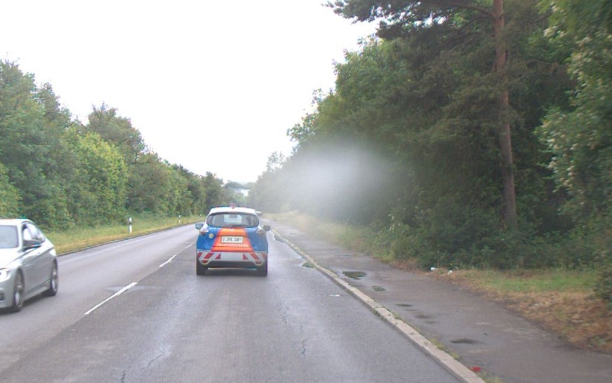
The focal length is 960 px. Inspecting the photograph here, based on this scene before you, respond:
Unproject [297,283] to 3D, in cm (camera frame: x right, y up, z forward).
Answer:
(-18, -184, 2023)

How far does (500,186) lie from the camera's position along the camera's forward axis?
22102mm

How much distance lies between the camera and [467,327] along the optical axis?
12137 millimetres

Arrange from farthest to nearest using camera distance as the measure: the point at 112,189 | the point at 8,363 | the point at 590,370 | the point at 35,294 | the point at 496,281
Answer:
the point at 112,189 > the point at 496,281 > the point at 35,294 > the point at 8,363 > the point at 590,370

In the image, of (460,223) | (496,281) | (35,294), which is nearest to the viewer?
(35,294)

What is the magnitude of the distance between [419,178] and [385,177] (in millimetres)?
5272

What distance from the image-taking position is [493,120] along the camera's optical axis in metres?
20.1

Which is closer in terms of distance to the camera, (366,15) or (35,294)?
(35,294)

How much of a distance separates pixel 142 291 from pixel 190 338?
268 inches

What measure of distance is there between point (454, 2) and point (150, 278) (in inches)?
363

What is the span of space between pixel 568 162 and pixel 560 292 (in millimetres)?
3843

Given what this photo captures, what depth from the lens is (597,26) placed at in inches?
361

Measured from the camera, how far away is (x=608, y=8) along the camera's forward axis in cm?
904

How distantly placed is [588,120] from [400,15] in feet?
38.2

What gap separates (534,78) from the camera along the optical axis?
2347 cm

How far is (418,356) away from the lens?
10.2m

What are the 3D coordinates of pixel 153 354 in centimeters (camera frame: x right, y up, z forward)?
(-161, -163, 1010)

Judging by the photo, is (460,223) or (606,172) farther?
(460,223)

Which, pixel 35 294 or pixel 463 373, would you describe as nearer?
pixel 463 373

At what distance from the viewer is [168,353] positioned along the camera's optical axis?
34.6ft

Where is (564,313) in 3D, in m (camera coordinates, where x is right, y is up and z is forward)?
(3.31, -1.49, 12.50)

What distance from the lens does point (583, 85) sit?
37.6 feet

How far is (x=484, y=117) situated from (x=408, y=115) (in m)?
2.29
